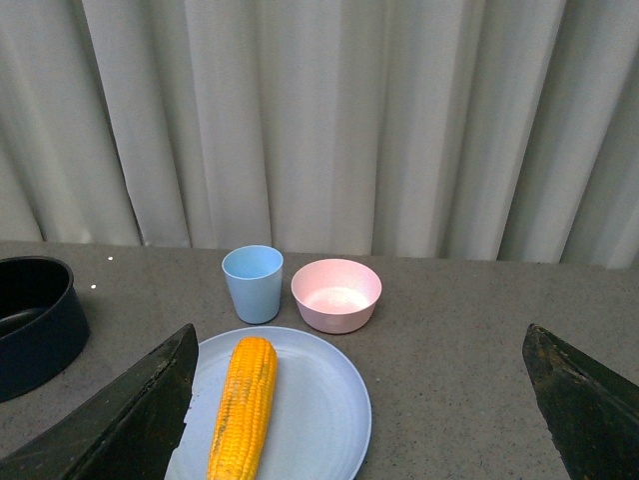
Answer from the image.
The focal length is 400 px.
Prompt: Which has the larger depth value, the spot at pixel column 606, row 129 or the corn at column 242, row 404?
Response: spot at pixel column 606, row 129

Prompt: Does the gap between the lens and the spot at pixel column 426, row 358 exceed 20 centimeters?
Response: yes

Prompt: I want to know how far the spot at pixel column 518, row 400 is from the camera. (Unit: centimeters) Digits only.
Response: 42.6

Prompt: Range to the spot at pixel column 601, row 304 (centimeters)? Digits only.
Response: 57.0

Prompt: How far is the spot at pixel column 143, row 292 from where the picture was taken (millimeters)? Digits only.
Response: 591

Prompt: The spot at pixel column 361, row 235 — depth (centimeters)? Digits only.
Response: 67.4

